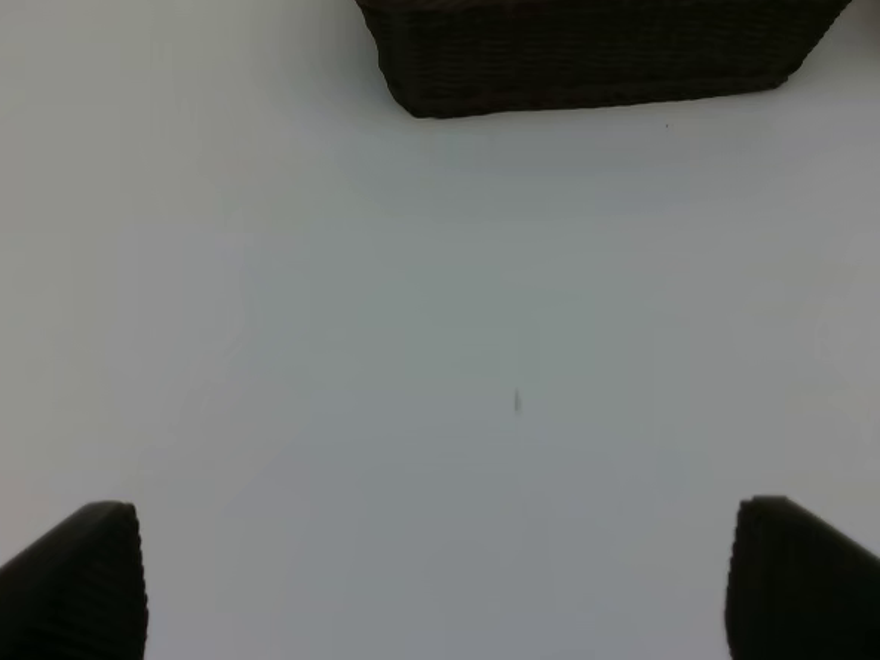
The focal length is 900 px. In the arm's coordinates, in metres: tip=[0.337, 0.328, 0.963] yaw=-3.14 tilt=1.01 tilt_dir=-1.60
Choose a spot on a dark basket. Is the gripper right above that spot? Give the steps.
Dark basket: at (475, 37)
Spot straight below the gripper: below the image
Gap right in the image: about 0.040 m
Gap up in the image: about 0.331 m
Image right, in the arm's axes = (cos(yaw), sin(yaw)) = (cos(-3.14), sin(-3.14)) = (-1.000, -0.002)
Image up, in the arm's axes = (-sin(yaw), cos(yaw)) = (0.002, -1.000)
Move = gap right * image right + gap up * image up = 0.040 * (-1.000, -0.002) + 0.331 * (0.002, -1.000) = (-0.039, -0.331) m
Goal = tip + move = (0.337, 0.328) + (-0.039, -0.331) = (0.298, -0.003) m
Length of the move = sqrt((-0.039)^2 + (-0.331)^2) = 0.333 m
Lined up (within 0.02 m)? 0.333 >= 0.02, so no
